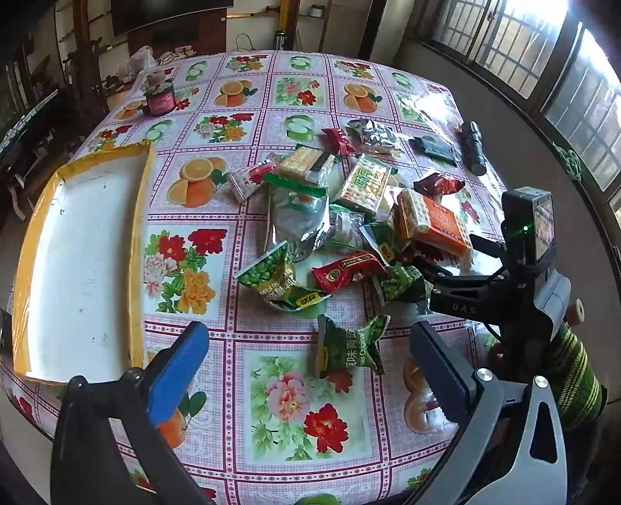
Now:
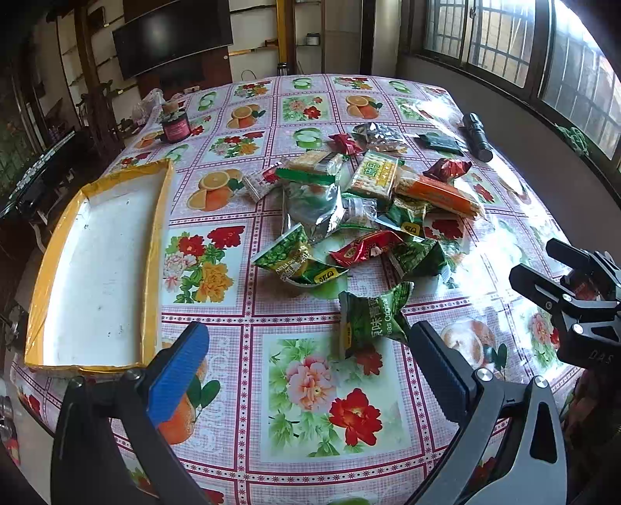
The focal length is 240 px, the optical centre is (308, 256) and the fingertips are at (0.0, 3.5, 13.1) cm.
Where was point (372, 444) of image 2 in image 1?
[339, 452]
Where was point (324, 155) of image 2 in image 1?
[315, 158]
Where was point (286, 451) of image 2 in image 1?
[267, 456]
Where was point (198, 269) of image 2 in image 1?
[179, 275]
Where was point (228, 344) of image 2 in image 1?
[212, 358]
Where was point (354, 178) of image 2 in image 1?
[344, 188]
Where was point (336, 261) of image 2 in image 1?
[318, 281]
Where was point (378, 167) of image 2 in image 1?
[370, 175]
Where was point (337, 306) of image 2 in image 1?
[315, 326]
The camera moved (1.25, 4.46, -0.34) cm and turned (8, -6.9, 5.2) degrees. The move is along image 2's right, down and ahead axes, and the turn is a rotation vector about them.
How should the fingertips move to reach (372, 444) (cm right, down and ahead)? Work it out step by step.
In image 1: (339, 452)
Lens distortion: too large to triangulate
Depth ≈ 11.7 cm
Right of the camera ≈ 4.2 cm
Down from the camera ≈ 12.4 cm
From the fingertips = (right, down, depth) − fingertips = (4.2, 12.4, 11.7) − (0.0, 3.5, 13.1) = (4.2, 8.9, -1.4) cm
Between the fingers? no
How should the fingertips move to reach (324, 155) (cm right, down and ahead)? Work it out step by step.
In image 1: (315, 158)
Lens distortion: small
Corrected for the turn = (315, 158) rotated by (-8, 6.9, -5.2) degrees = (336, 193)
Parallax in y = 193 − 155 = 38 px
Pixels from centre = 193 − 256 = -63 px
Depth = (focal length × move down − pixels from centre × move ahead) ÷ parallax = (240 × 4.46 − (-63) × (-0.34)) ÷ 38 = (1070.4 − 21.42) ÷ 38 = 1048.98 ÷ 38 = 27.6 cm
Right of the camera ≈ 2.0 cm
Down from the camera ≈ -12.4 cm
From the fingertips = (right, down, depth) − fingertips = (2.0, -12.4, 27.6) − (0.0, 3.5, 13.1) = (2.0, -15.9, 14.5) cm
Between the fingers? no
